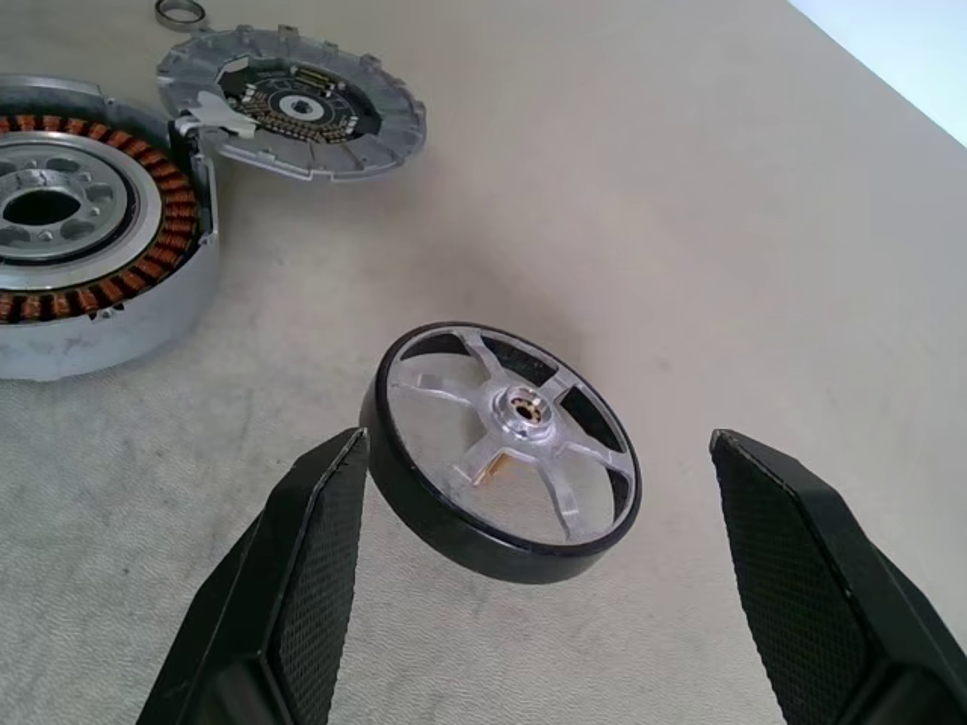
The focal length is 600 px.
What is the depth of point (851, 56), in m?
0.49
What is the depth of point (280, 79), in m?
0.22
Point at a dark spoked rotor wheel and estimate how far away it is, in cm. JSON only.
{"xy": [538, 414], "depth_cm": 16.6}
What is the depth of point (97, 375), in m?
0.17
